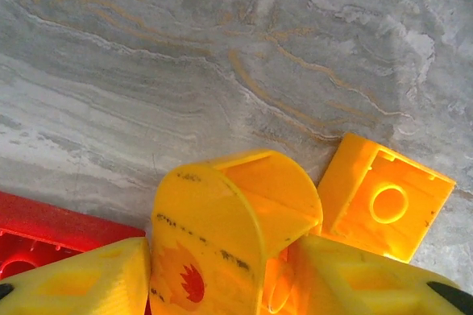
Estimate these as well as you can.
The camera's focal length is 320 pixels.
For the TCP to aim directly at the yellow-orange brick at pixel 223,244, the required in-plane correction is 0.1 cm to the right and 1.5 cm up.
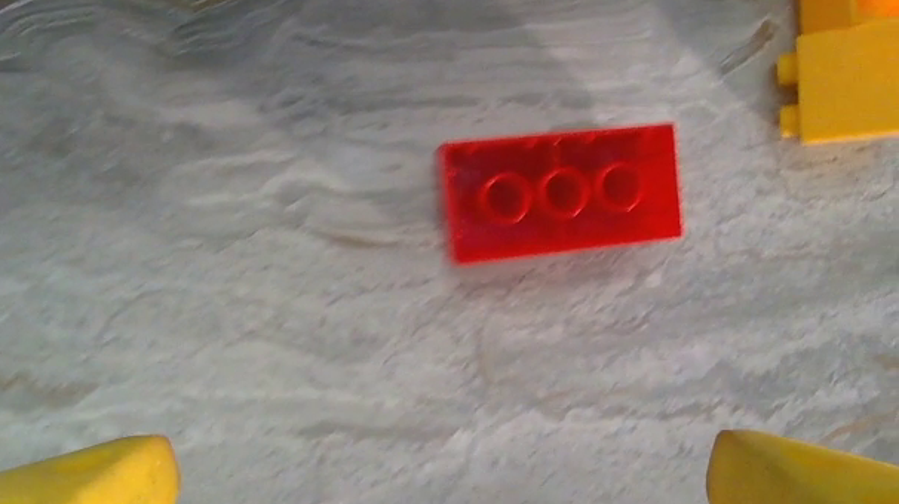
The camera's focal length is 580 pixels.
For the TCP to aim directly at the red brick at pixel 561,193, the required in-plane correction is 3.3 cm to the right and 1.8 cm up.
